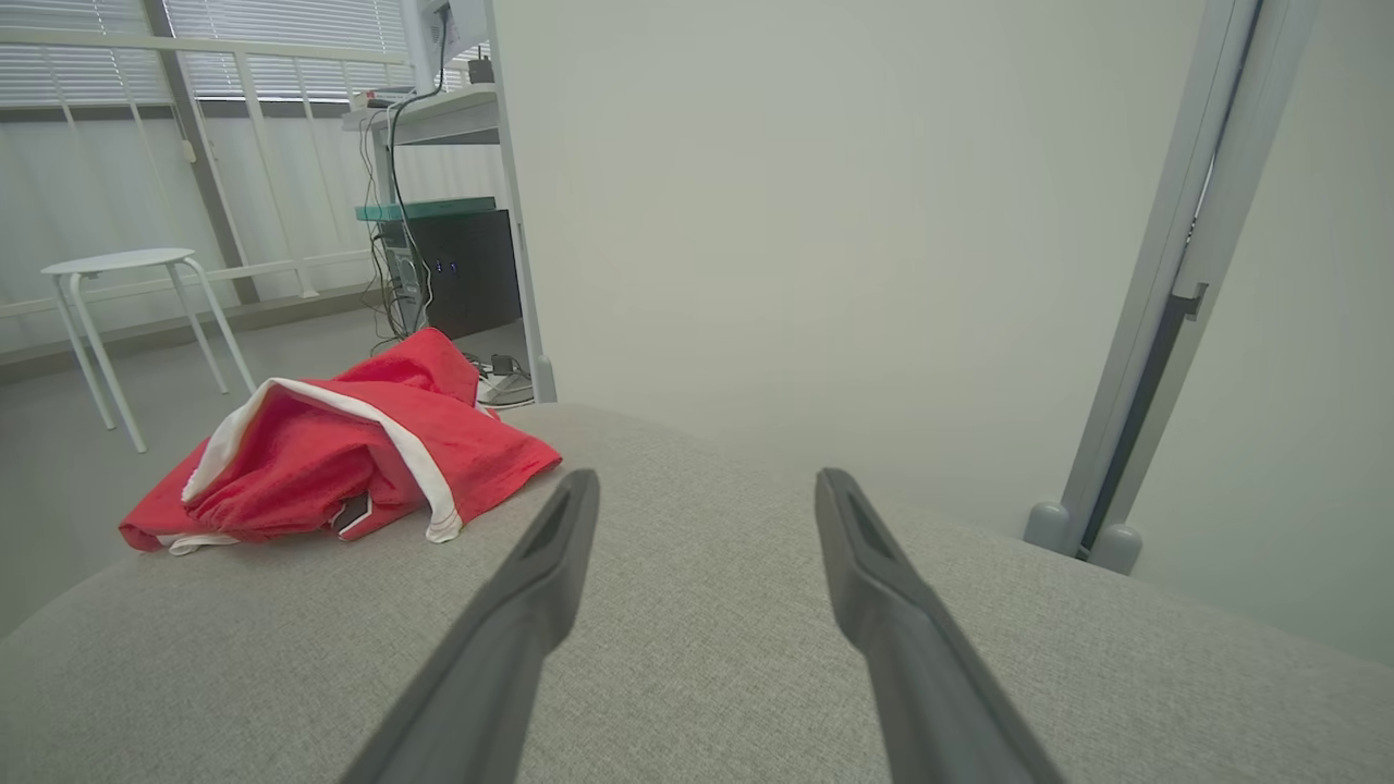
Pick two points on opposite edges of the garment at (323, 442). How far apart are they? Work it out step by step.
Real size: about 11.2 cm
Endpoints: (303, 380), (354, 539)
Size in pixels = sqrt((354 - 303)^2 + (539 - 380)^2) = 167 px
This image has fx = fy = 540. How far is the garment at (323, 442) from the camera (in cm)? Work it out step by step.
Depth = focal length * real size / size in pixels = 540 * 11.2 / 167 = 36.2 cm
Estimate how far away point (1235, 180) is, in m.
0.44
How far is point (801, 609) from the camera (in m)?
0.30
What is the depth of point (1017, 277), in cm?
57.2
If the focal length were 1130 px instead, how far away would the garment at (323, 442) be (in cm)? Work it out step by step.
Depth = focal length * real size / size in pixels = 1130 * 11.2 / 167 = 75.8 cm
